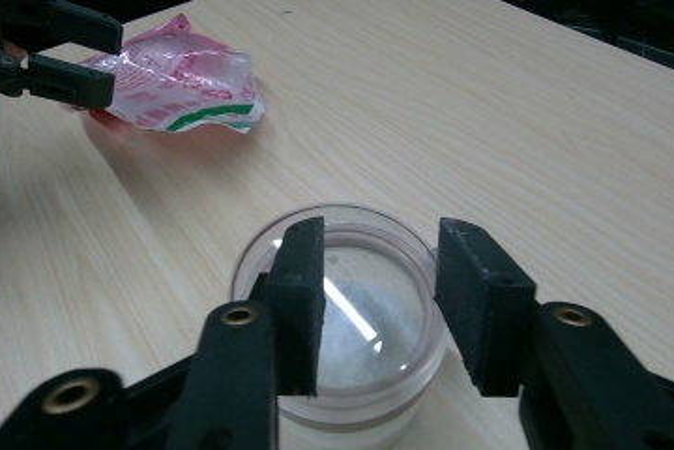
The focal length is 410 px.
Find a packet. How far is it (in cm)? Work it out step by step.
Pixel: (184, 87)
Endpoints: (122, 117), (248, 56)
Size in the image = √((248 − 122)² + (117 − 56)²) = 140 px
True size ≈ 11.2 cm
Depth = focal length × true size ÷ size in the image = 410 × 11.2 ÷ 140 = 32.8 cm
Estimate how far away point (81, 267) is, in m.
0.27
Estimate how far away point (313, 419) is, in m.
0.13
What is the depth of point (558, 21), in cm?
162.0
